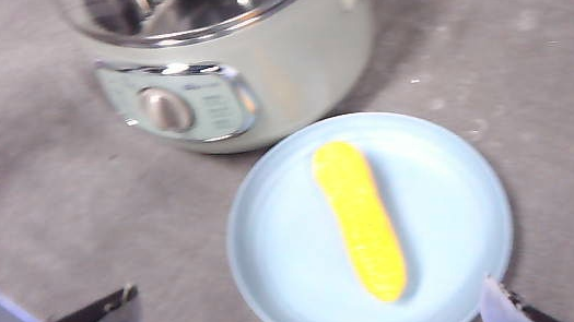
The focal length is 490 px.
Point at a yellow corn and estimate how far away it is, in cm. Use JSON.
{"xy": [342, 173], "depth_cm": 36.0}
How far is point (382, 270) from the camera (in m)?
0.323
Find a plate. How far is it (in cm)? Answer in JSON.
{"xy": [444, 197], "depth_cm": 37.4}
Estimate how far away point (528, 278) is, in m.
0.335
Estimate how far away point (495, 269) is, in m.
0.324
